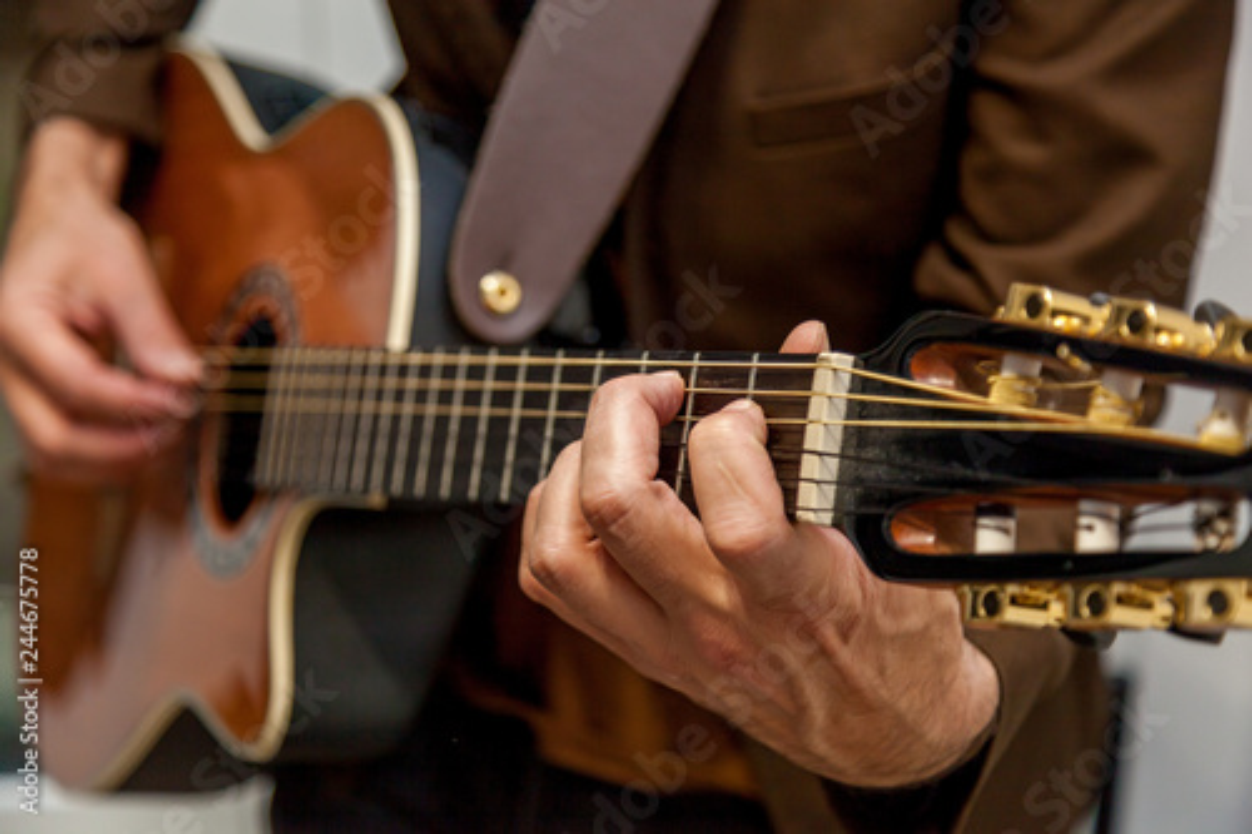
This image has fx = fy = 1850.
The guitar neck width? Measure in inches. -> About 2.3 inches
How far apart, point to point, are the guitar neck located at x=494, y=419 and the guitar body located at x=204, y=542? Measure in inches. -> About 8.9 inches
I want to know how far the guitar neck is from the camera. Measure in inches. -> About 27.3 inches
